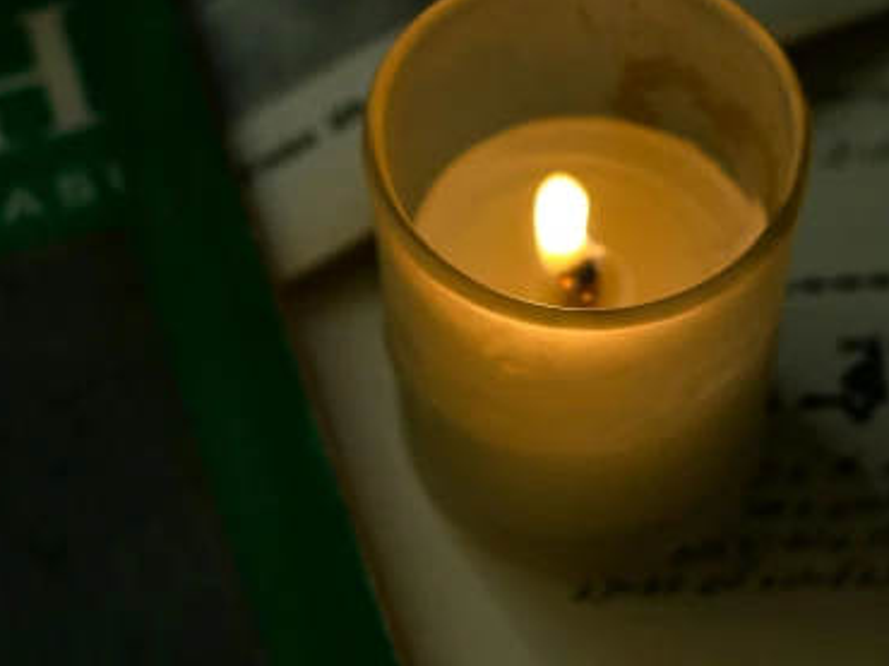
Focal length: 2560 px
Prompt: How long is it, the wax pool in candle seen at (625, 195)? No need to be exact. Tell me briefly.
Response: It's 49 mm long.

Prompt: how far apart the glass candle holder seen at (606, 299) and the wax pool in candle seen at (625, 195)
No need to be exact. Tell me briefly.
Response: Roughly 21 mm in a straight line.

